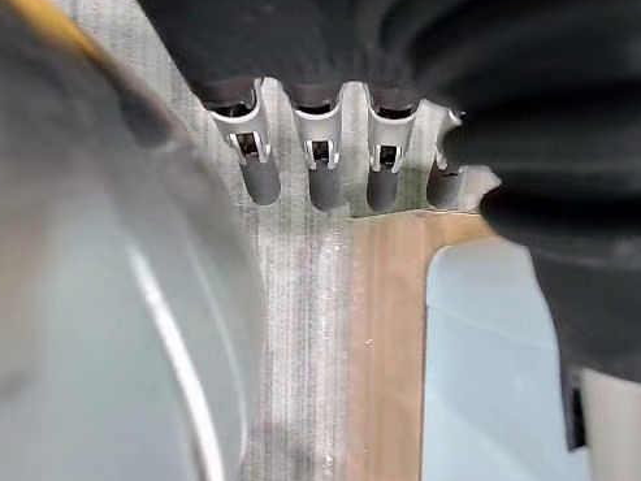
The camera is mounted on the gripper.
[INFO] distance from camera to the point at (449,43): 62 mm.
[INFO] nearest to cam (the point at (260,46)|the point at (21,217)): The point at (260,46).
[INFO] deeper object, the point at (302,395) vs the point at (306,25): The point at (302,395).
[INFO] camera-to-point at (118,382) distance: 121 mm.
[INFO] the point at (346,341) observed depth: 561 mm.
